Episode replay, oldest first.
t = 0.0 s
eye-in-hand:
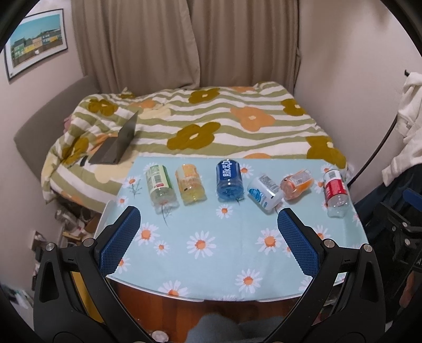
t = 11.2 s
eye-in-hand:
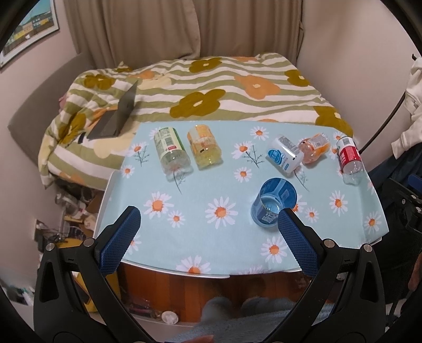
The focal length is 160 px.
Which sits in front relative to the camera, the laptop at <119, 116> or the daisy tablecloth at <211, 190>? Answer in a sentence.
The nearer one is the daisy tablecloth.

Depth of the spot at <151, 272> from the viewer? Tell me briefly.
83.3 cm from the camera.

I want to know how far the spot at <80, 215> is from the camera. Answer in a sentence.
The spot at <80, 215> sits about 79.1 cm away.

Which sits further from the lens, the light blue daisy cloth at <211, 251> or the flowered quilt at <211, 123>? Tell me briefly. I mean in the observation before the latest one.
Looks like the flowered quilt.

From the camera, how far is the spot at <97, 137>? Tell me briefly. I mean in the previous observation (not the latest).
Maybe 92.7 cm.

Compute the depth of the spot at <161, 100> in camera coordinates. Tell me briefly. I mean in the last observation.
Looks like 88.8 cm.

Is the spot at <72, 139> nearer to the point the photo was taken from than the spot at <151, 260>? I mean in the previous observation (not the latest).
no

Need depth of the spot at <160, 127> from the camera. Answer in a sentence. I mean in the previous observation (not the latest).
Its depth is about 99.8 cm.

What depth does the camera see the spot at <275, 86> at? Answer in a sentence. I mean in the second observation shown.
I'd estimate 91.4 cm.

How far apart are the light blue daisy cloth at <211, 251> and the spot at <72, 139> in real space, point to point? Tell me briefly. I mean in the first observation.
approx 112.5 cm

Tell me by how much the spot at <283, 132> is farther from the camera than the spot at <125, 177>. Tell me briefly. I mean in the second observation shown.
6.2 cm farther.

